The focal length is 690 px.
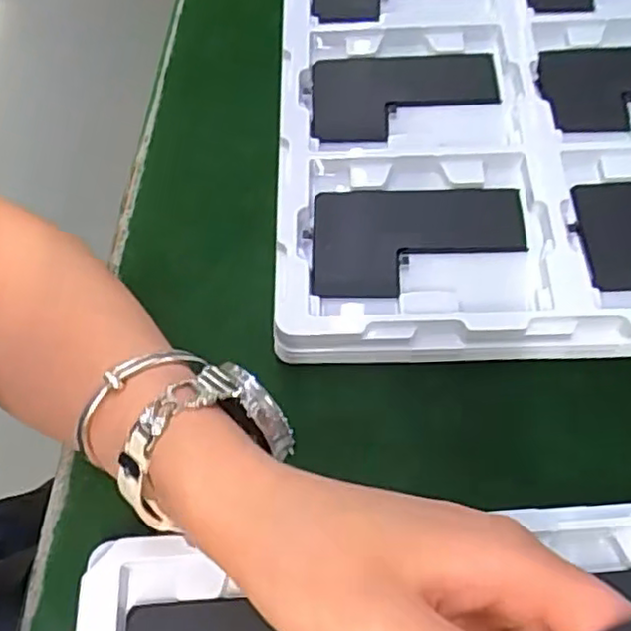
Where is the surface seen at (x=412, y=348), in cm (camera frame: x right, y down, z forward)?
(4.6, 1.6, 32.6)

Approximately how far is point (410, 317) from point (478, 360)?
44 millimetres

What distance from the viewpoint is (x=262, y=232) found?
378mm

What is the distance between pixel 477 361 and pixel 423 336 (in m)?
0.036

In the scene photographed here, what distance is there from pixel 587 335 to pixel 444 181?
11.0 centimetres

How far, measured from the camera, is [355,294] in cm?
33.7

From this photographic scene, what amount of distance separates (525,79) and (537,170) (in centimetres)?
6.6

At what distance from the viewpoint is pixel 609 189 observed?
0.357m

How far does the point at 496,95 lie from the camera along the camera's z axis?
39.2 centimetres

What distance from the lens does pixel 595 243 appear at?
34.3cm

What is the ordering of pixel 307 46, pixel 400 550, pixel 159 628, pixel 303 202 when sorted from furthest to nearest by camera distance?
pixel 307 46, pixel 303 202, pixel 159 628, pixel 400 550

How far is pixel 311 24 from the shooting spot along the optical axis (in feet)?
1.387

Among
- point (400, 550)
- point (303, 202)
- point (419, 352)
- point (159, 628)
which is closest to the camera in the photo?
point (400, 550)

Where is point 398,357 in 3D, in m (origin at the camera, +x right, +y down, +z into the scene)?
(0.041, 0.021, 0.337)

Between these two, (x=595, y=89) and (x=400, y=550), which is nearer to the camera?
(x=400, y=550)

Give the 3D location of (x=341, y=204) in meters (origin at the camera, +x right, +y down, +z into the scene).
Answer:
(0.014, -0.059, 0.366)

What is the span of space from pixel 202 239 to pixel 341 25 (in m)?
0.161

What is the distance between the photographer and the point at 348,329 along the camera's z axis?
1.044 feet

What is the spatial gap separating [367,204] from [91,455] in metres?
0.187

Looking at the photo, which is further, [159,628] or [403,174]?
[403,174]

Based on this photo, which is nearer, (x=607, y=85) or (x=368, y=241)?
(x=368, y=241)

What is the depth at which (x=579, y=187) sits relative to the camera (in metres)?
0.357

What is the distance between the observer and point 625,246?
0.340 m
